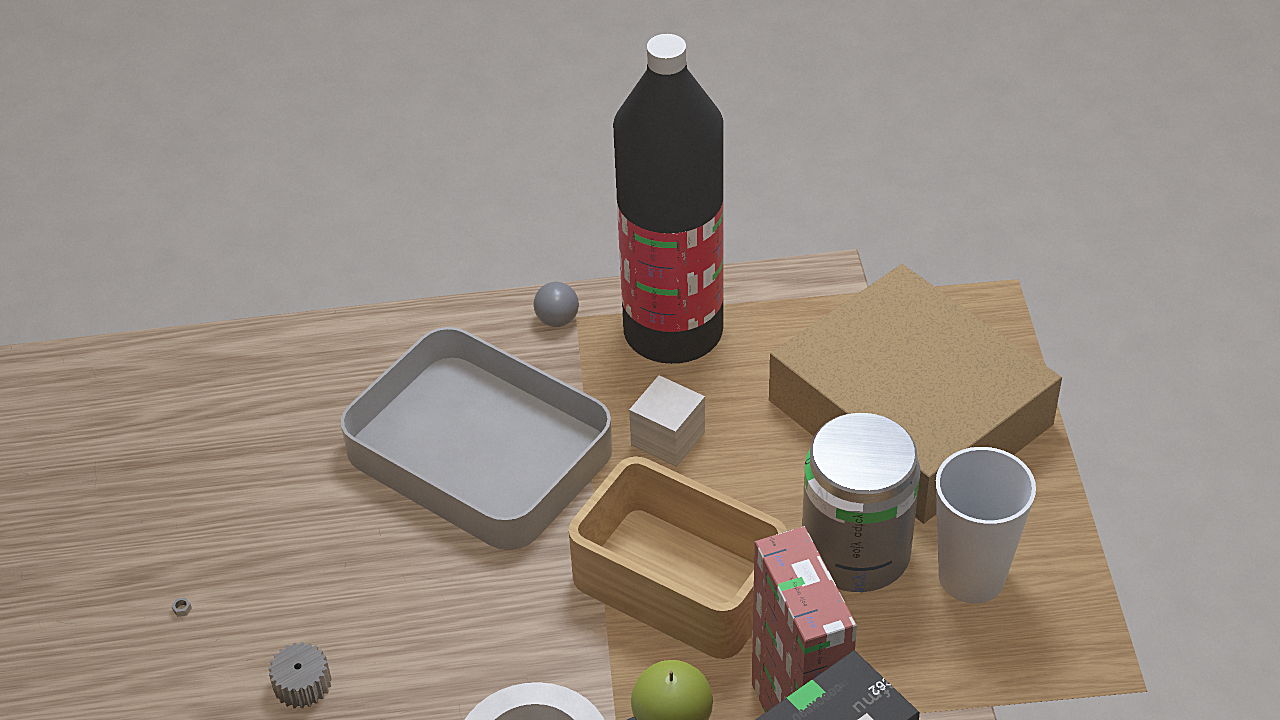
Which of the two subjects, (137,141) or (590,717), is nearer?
(590,717)

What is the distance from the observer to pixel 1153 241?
2.859m

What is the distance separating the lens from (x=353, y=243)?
2.903 metres

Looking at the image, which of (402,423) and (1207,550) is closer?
(402,423)

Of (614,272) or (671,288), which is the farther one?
(614,272)

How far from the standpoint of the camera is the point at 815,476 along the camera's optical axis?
1508mm

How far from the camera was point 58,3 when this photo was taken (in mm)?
3312

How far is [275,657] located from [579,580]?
23.9cm

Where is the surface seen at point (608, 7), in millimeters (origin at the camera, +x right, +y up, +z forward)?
(-51, 569, 3263)

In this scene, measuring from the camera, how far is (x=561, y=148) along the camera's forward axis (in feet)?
9.945

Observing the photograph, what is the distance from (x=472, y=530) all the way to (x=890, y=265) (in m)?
1.342

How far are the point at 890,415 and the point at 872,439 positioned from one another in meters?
0.105

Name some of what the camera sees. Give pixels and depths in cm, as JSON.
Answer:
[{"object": "ball", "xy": [556, 304], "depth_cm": 175.2}, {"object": "gear", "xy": [300, 675], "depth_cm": 151.0}]

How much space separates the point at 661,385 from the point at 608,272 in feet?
3.902

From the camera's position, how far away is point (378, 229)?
292.2cm

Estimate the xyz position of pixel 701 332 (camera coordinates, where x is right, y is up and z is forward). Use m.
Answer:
(0.053, 0.024, 1.729)

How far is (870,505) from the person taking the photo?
149.6 cm

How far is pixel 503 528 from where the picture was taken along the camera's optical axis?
1.594 metres
